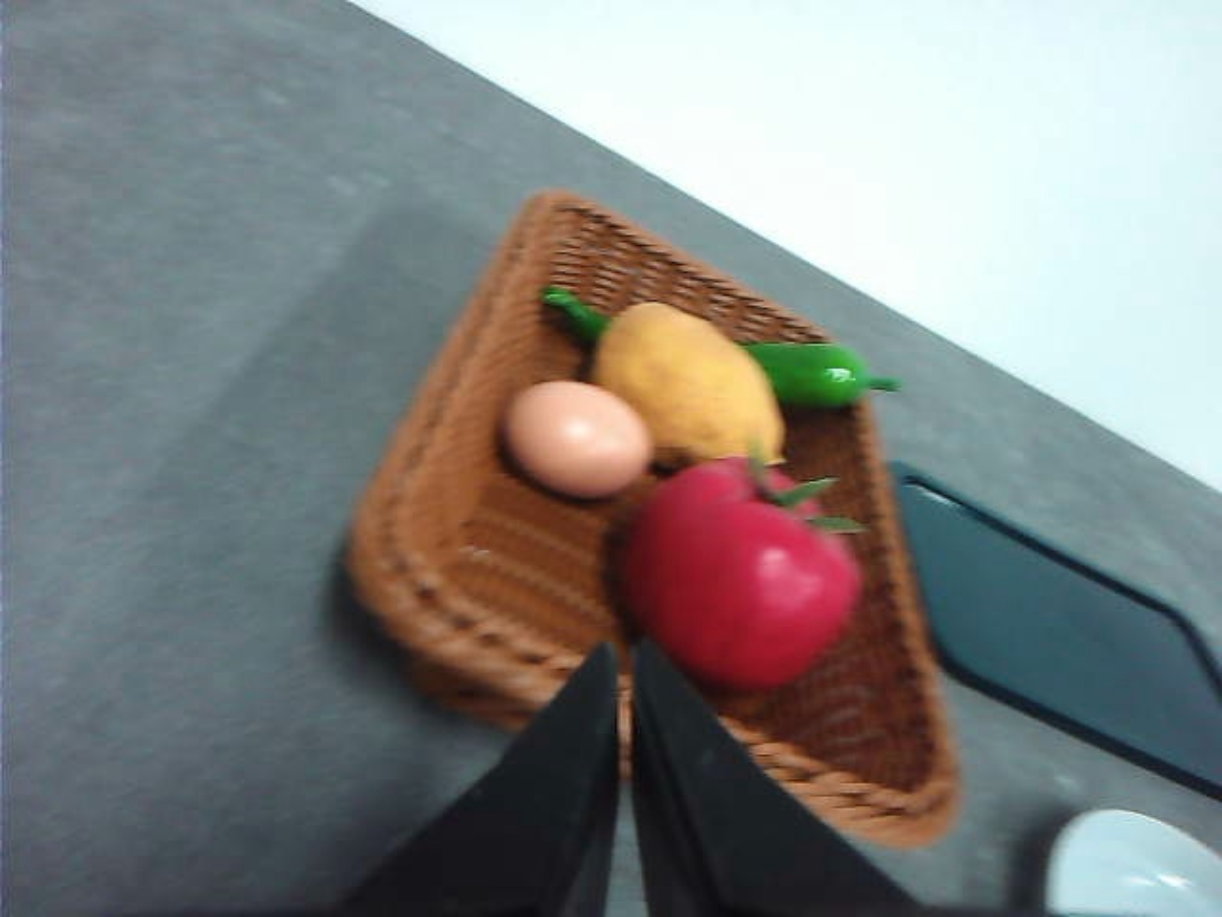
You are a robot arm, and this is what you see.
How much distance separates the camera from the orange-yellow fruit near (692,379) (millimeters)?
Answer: 359 millimeters.
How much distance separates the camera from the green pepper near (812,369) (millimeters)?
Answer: 418 millimeters.
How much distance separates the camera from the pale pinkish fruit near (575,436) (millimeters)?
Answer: 325 millimeters.
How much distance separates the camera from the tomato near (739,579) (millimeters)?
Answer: 267 millimeters.
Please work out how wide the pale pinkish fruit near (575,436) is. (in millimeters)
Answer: 61 millimeters.
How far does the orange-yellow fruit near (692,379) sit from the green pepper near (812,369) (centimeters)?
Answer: 8.7 centimeters.
